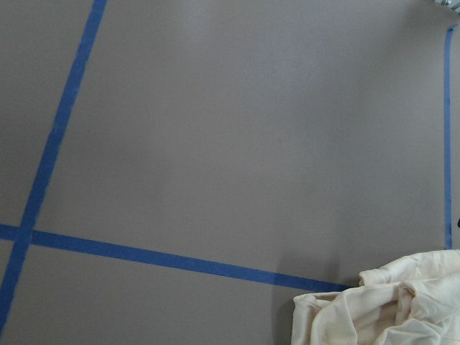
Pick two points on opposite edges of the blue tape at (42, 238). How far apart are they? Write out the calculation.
Actual size ≈ 25.7 cm
Opposite edges: (32, 237), (342, 290)
Apparent size = √((342 − 32)² + (290 − 237)²) = 314 px
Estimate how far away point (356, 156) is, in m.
0.338
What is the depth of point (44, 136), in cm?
24.6
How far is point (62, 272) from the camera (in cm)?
23.4
